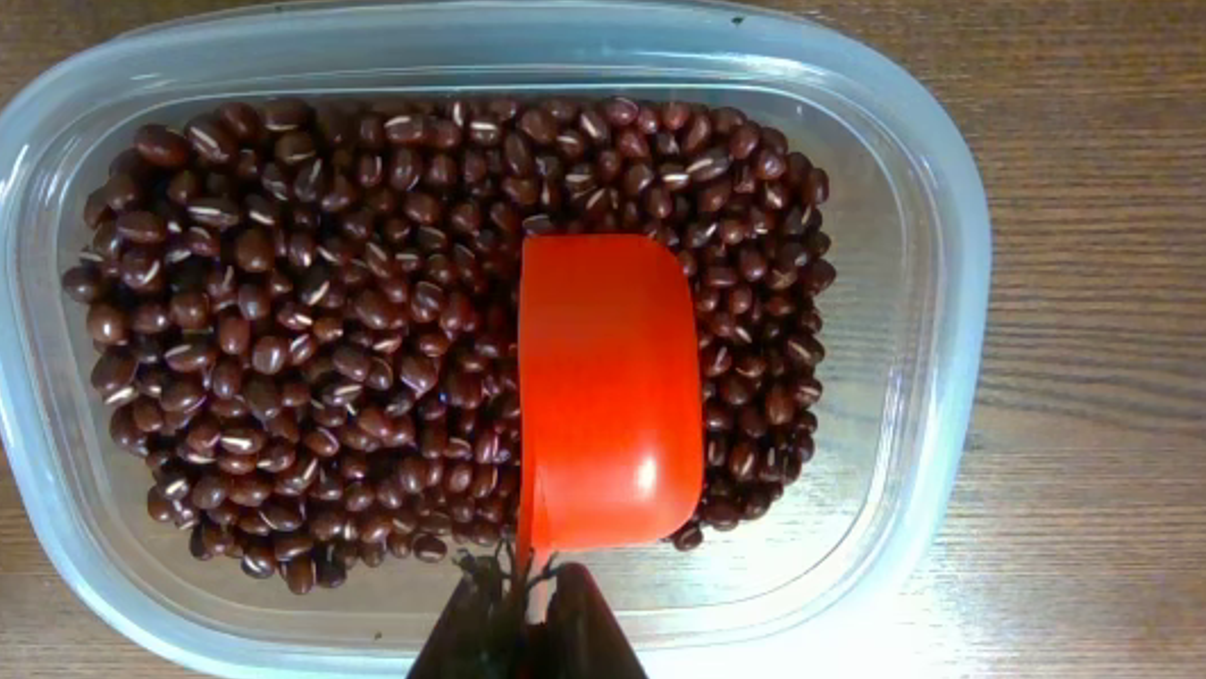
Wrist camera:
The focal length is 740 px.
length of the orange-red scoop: 5.1 cm
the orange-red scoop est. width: 2.9 cm
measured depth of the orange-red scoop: 11.3 cm
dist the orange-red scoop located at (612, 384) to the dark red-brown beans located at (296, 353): 5.8 cm
